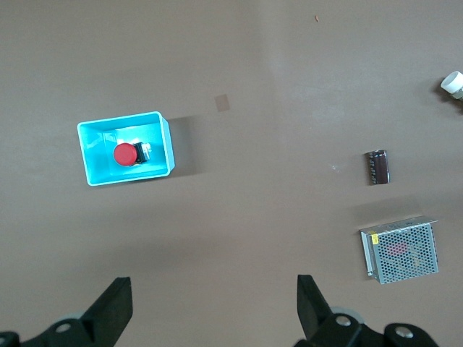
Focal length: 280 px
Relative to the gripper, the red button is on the left.
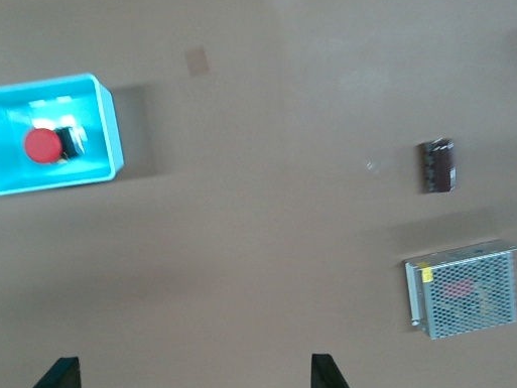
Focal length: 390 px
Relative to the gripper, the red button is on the left.
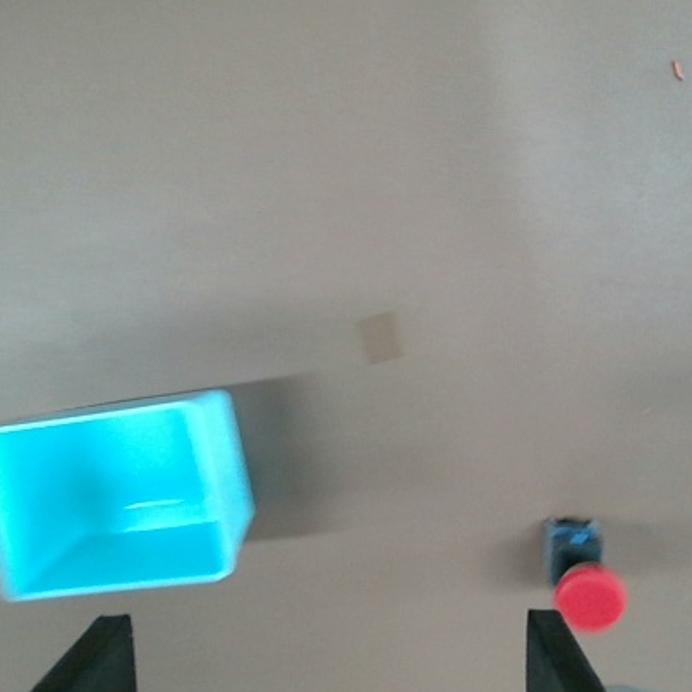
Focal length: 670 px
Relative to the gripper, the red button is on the right.
